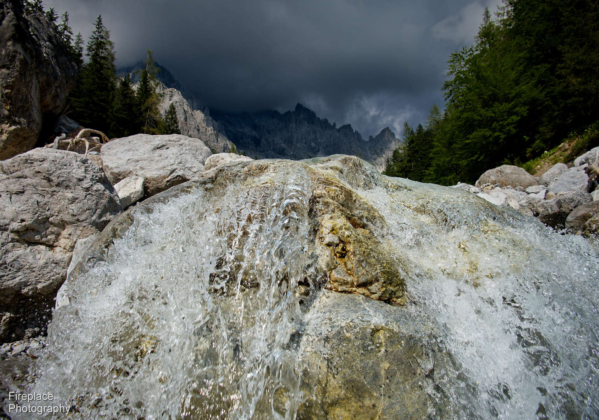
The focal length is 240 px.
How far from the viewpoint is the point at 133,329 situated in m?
2.84

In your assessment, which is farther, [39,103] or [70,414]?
[39,103]

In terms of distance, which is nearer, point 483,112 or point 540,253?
point 540,253

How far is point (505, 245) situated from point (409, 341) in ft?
9.55

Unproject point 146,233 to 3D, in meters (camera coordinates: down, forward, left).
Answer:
(0.38, 3.83, 2.50)

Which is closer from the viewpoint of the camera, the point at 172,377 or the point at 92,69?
the point at 172,377

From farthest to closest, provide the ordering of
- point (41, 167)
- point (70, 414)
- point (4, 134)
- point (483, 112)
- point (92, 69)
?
point (92, 69) > point (483, 112) > point (4, 134) > point (41, 167) > point (70, 414)

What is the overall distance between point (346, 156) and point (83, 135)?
13.7 meters

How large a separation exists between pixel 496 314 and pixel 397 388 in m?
1.82

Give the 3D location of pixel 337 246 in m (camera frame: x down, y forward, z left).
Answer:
(0.54, 3.47, -0.56)

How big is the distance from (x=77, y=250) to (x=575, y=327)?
24.7ft

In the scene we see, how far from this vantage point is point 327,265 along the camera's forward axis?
332 cm

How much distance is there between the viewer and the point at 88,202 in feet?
15.3

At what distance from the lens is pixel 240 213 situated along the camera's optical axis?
3.98 meters

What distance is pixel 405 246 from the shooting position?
3.98 meters

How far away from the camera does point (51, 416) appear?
2.41 m

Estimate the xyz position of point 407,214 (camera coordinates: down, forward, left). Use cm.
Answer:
(9, 467, -214)

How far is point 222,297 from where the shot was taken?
3.14 meters

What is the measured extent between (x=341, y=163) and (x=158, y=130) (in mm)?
27290

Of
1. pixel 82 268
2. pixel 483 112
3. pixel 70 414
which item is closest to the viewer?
pixel 70 414

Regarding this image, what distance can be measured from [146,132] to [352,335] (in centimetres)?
2769

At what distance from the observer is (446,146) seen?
1808 cm

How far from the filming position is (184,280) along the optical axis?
327 centimetres
